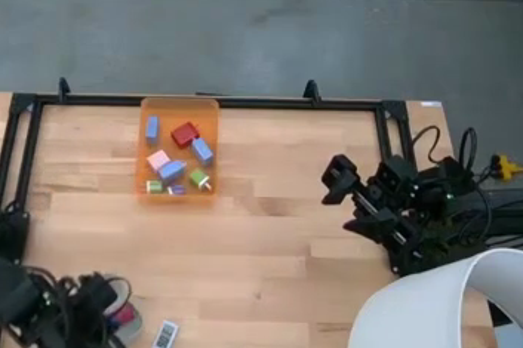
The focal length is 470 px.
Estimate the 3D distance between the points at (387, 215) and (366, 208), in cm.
5.9
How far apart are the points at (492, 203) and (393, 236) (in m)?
0.19
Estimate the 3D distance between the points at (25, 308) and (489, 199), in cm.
74.3
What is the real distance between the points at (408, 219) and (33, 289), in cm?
54.1
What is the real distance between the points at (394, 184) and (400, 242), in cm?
9.0
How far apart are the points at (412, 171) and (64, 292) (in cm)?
59.0
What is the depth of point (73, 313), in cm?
71.4
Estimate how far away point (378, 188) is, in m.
0.75
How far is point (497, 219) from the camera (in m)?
0.85
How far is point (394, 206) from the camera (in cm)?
75.5
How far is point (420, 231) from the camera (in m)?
0.69
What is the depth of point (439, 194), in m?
0.74
